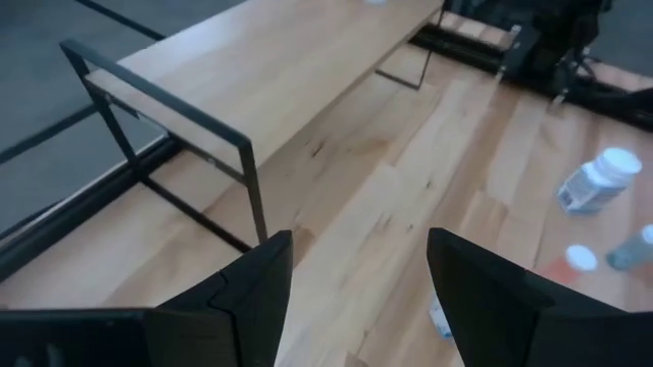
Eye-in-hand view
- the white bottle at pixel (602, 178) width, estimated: 5 cm
